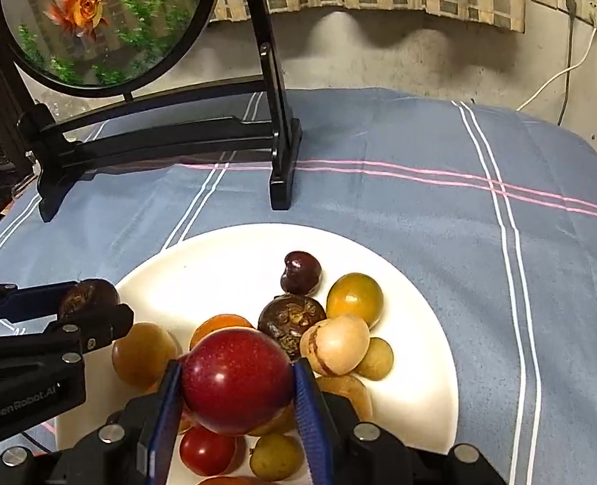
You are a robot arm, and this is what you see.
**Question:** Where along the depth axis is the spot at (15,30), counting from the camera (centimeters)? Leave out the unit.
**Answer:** 24.7

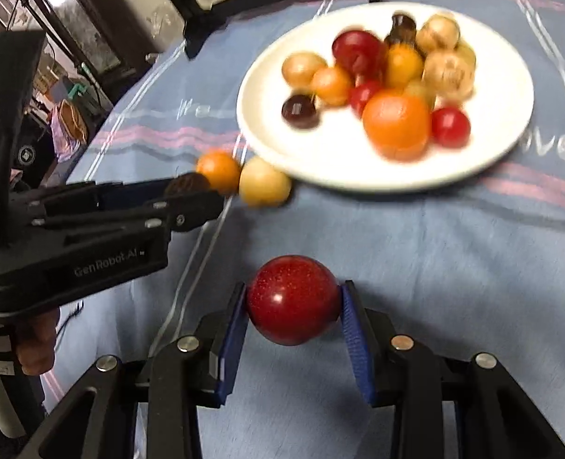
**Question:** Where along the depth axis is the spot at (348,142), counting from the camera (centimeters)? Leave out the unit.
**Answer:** 20.4

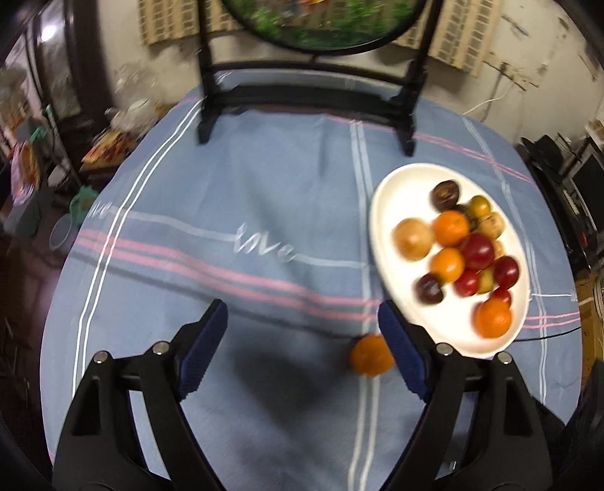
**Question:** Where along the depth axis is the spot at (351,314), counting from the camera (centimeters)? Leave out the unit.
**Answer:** 20.1

